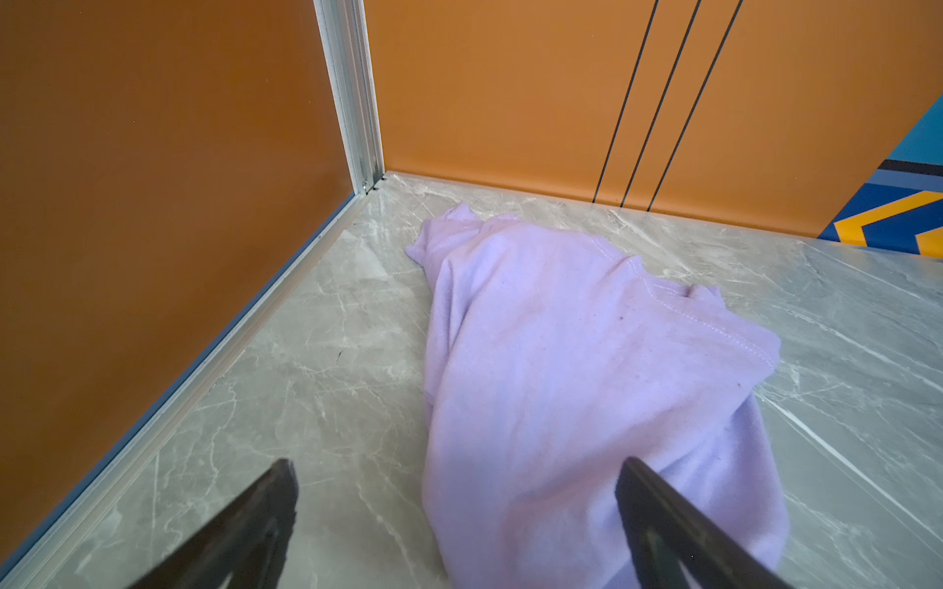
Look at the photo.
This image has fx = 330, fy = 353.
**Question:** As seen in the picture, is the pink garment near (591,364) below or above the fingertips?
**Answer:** above

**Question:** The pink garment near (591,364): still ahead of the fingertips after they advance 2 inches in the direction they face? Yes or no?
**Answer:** yes

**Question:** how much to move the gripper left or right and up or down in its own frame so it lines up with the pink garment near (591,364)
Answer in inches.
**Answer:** 3.4 inches to the right, 2.0 inches down

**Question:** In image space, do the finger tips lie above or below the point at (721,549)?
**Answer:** above

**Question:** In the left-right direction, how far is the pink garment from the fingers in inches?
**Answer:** 3.4 inches to the right

